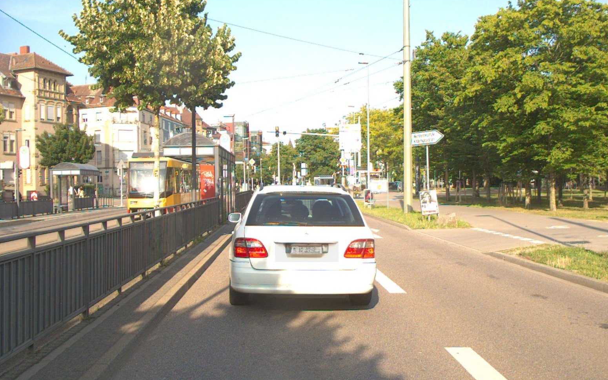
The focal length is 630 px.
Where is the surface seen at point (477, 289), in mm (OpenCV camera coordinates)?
(2526, 1377, 9326)

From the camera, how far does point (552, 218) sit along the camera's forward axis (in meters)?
22.9

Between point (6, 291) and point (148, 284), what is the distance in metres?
4.27

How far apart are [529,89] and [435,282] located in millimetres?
19772

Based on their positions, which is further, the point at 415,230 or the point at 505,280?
the point at 415,230

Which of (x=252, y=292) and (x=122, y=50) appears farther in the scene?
(x=122, y=50)

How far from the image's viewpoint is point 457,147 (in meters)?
37.8

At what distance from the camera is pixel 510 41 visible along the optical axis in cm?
2904

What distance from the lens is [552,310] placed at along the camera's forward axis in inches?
303

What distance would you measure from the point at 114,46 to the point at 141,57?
0.72 metres

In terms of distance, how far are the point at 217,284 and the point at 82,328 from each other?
363 centimetres

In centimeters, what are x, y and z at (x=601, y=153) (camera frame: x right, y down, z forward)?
(1381, -160, 2970)

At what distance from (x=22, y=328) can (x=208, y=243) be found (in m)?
10.0

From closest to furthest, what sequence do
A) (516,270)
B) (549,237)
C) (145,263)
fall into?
(145,263)
(516,270)
(549,237)

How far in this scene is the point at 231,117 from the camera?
30.9 metres

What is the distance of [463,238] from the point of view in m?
18.2

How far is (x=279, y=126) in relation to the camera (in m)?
51.4

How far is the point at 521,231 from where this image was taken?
61.1 ft

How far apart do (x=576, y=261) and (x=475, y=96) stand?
19.9 m

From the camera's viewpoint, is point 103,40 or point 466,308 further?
point 103,40

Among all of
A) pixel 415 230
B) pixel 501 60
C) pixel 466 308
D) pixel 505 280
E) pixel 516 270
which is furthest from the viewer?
pixel 501 60

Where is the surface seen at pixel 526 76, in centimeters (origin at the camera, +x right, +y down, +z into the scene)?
(928, -453, 2663)

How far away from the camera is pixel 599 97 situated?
27.5m
